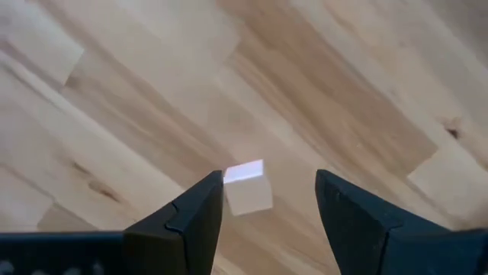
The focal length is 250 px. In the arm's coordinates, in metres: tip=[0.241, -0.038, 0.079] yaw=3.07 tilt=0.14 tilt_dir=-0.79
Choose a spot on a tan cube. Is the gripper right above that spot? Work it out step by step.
Tan cube: at (246, 188)
Where the gripper would land: (274, 131)
Error right in the image ≈ -0.019 m
Error up in the image ≈ -0.035 m
Image right, in the arm's axes = (cos(yaw), sin(yaw)) = (cos(3.07), sin(3.07)) = (-0.997, 0.072)
Image up, in the arm's axes = (-sin(yaw), cos(yaw)) = (-0.072, -0.997)
Move = error right × image right + error up × image up = -0.019 × (-0.997, 0.072) + (-0.035) × (-0.072, -0.997) = (0.021, 0.034) m
New position = tip + move = (0.241, -0.038) + (0.021, 0.034) = (0.262, -0.004) m
Distance to move = √(0.021² + 0.034²) = 0.040 m
Lined up (within 0.02 m)? 0.040 ≥ 0.02, so no
